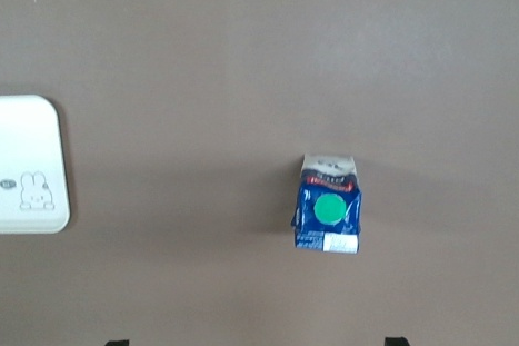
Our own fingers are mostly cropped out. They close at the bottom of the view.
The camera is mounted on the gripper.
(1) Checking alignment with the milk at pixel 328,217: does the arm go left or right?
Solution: Right
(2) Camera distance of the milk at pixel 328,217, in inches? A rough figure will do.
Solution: About 19 in
